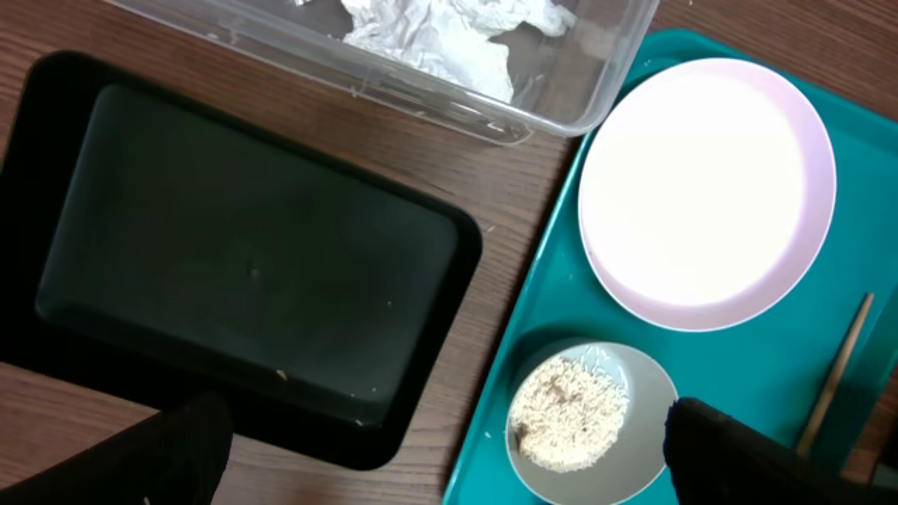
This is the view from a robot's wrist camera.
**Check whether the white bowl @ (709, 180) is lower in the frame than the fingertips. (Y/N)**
N.

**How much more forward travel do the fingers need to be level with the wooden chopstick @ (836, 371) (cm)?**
21.7 cm.

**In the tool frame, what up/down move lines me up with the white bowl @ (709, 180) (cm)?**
Down 2.4 cm.

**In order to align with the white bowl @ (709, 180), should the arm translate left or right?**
Right.

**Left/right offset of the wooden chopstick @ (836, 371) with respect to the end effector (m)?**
Right 0.314 m.

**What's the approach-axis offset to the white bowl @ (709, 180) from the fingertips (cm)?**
24.7 cm.

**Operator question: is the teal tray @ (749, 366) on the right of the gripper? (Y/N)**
Y.

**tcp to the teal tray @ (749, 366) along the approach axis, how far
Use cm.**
21.3 cm.

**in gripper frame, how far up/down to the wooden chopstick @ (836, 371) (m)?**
Down 0.174 m.

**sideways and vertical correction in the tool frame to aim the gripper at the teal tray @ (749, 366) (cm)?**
Right 23.8 cm, down 16.6 cm.

